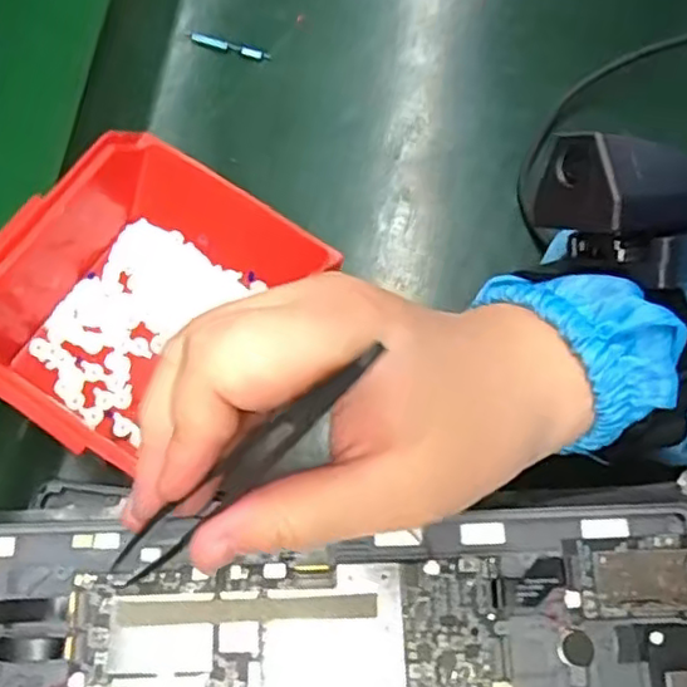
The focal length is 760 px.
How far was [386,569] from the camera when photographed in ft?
0.737

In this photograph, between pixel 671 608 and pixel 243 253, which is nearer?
pixel 671 608

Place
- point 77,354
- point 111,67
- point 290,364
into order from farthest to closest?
1. point 111,67
2. point 77,354
3. point 290,364

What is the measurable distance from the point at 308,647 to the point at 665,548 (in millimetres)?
109

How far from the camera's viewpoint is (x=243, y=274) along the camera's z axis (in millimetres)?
377

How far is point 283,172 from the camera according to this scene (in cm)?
40.3

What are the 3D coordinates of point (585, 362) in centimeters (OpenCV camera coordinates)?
(7.1, 0.5, 22.3)

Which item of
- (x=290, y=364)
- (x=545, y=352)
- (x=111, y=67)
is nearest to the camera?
(x=290, y=364)

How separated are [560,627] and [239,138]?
0.292 metres

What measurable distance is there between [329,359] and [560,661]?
0.388 ft

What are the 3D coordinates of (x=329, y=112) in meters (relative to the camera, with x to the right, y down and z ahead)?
(-0.008, -0.127, 0.417)

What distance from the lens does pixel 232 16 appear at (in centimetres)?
43.8

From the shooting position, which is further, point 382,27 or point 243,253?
point 382,27

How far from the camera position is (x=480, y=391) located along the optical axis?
19.4cm

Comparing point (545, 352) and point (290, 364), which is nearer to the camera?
point (290, 364)

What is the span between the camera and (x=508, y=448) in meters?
0.208

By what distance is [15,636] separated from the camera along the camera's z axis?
21.7cm

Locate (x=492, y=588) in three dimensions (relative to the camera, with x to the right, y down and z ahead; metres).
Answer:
(0.044, 0.072, 0.225)

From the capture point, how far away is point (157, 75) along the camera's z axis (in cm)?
41.8

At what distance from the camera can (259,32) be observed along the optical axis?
0.434 meters

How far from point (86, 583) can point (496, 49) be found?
36.3 centimetres

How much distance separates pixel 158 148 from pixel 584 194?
0.214 metres

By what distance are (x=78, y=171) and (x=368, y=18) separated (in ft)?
0.655
